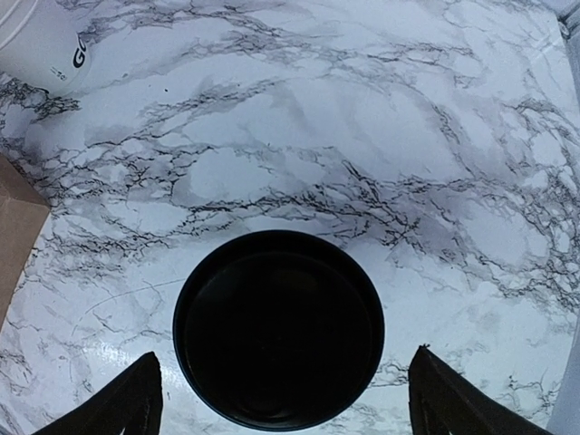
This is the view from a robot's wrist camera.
alignment offset from the tool axis to the white cylindrical holder located at x=43, y=52 (centimetres)	left 20, then up 13
TCP advance needed to reach the white cylindrical holder located at x=43, y=52 (centimetres)	16
